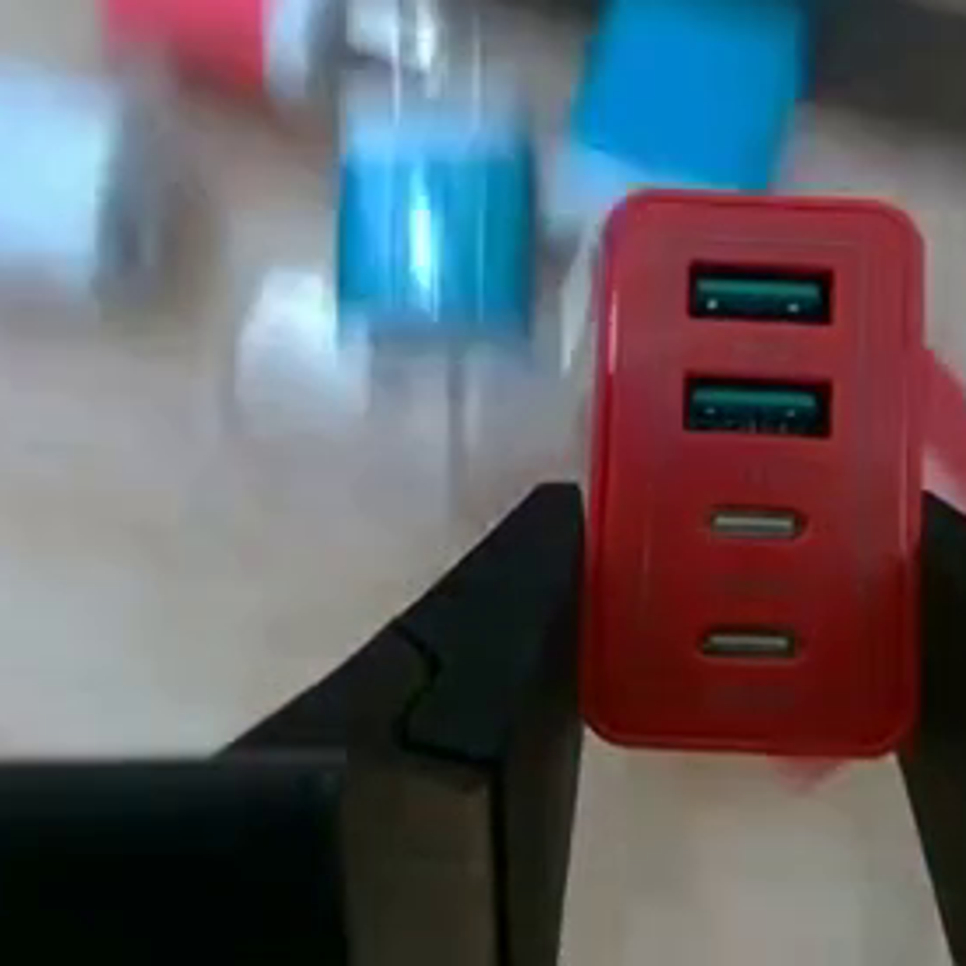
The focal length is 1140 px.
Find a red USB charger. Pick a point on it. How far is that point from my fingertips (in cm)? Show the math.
Where the fingertips would meet: pixel (735, 538), depth ≈ 10.9 cm
Red USB charger: pixel (750, 477), depth ≈ 9.0 cm
Ahead = object depth − fingertip depth = 9.0 − 10.9 = -1.9 cm
Right of the fingertips ≈ -0.1 cm
Down from the fingertips ≈ -0.8 cm
Total distance = √(ahead² + right² + down²) = √((-1.9)² + (-0.1)² + (-0.8)²) = 2.1 cm
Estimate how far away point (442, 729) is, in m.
0.062
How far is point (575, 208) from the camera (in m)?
0.170
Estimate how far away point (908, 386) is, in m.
0.091
